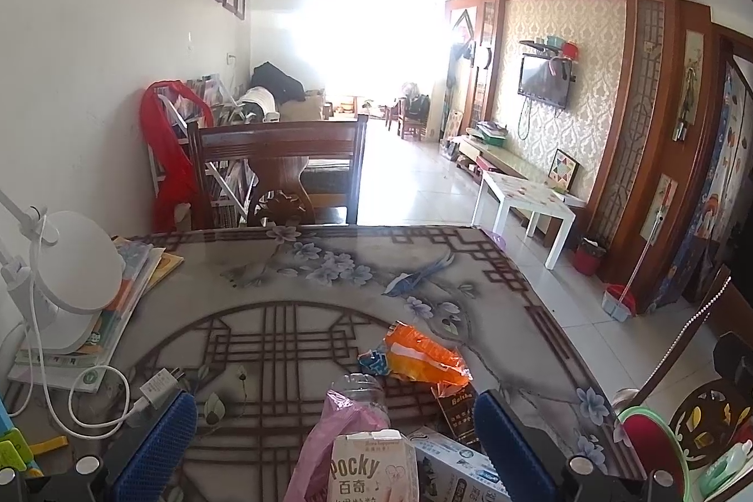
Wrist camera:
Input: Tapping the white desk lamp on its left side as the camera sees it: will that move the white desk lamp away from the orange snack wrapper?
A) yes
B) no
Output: B) no
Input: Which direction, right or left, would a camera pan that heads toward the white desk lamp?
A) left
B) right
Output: A) left
